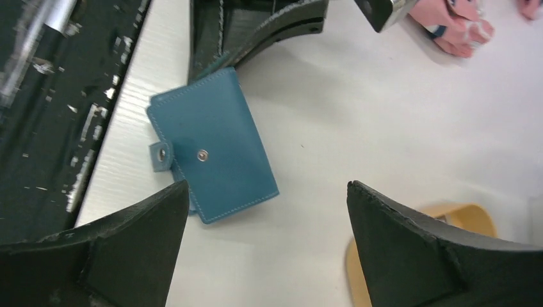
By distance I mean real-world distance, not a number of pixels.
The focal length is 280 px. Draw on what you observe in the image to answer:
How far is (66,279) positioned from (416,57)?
43.3 centimetres

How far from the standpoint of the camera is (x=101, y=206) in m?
0.208

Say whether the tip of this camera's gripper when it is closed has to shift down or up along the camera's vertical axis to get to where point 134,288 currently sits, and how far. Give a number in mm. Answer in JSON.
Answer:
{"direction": "down", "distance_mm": 27}

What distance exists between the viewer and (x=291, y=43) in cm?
30.1

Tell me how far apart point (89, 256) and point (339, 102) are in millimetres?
287

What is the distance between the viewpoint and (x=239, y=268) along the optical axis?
9.41 inches

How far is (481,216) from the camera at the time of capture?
1.044 feet

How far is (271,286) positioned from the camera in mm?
247

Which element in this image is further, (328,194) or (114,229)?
(328,194)

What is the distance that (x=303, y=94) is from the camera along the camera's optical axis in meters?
0.295

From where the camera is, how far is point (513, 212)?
0.406m

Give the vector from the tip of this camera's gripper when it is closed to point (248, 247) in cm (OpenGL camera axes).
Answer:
(-1.8, -6.6, -9.6)

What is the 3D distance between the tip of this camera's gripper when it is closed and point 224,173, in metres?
0.064

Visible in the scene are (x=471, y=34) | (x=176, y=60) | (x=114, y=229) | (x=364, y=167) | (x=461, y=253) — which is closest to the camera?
(x=461, y=253)

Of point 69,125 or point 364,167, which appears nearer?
point 69,125

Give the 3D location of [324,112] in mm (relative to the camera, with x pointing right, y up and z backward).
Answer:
(59, 45, -302)

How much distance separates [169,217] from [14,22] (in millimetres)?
208

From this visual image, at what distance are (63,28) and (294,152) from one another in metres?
0.221

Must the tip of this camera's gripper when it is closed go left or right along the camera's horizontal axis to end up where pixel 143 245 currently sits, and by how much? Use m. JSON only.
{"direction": "left", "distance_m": 0.042}

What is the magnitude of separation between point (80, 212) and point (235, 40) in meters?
0.172

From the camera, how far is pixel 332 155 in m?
0.297

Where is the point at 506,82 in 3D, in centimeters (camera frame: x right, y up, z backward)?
(39.4, 12.1, -45.7)

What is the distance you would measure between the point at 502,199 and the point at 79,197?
522 mm

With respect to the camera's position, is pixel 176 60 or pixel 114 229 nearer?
pixel 114 229

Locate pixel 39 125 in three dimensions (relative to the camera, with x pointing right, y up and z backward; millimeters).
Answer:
(-168, 21, -200)

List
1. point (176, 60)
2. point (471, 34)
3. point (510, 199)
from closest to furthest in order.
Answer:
point (176, 60) < point (471, 34) < point (510, 199)

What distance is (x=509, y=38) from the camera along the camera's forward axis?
0.483m
